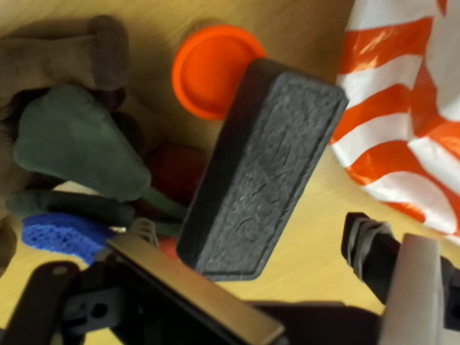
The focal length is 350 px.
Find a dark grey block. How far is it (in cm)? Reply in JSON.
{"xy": [288, 107], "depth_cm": 16.3}
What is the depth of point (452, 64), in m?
0.169
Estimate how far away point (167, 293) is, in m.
0.087
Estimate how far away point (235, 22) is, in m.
0.222
